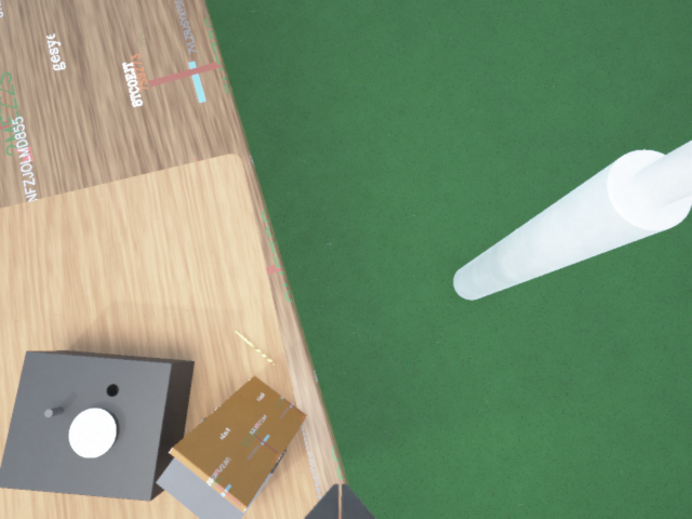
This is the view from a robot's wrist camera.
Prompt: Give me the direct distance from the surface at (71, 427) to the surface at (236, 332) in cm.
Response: 16

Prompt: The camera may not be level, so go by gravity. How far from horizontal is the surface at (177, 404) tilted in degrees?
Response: 90

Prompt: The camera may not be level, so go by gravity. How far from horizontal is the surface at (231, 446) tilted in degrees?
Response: 68

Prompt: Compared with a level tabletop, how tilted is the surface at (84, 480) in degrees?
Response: 0

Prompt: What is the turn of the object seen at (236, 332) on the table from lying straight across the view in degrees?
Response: 39

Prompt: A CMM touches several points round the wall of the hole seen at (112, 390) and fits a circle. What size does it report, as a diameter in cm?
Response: 1

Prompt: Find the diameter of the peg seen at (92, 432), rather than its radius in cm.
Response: 4

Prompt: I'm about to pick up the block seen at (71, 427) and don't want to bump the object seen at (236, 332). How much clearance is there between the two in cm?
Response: 5

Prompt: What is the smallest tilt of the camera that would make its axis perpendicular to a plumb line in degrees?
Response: 79

